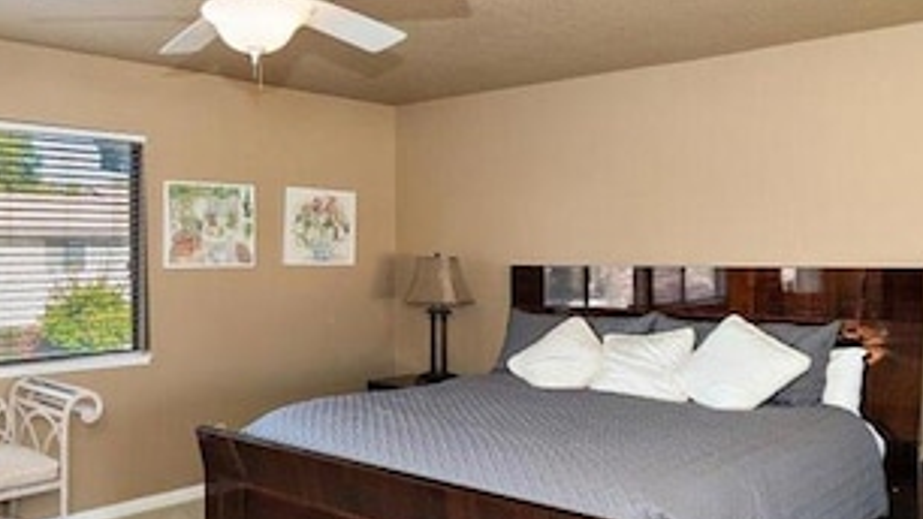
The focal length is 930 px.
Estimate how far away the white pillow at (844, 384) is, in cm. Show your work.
Edges: (850, 346), (840, 408)
True size ≈ 28.9 cm
Apparent size = √((850 − 840)² + (408 − 346)²) = 63 px
Depth = focal length × true size ÷ apparent size = 930 × 28.9 ÷ 63 = 426.6 cm
